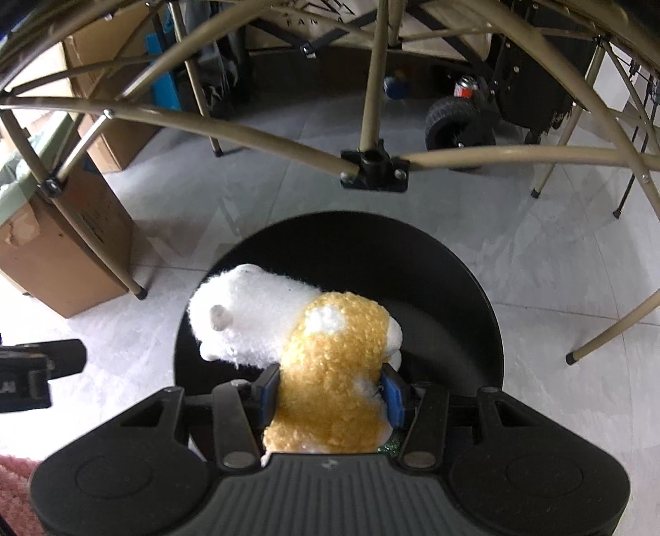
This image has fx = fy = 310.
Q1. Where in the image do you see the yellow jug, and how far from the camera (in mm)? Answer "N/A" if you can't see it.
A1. N/A

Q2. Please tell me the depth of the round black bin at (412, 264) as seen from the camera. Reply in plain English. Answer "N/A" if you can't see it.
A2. 252 millimeters, roughly.

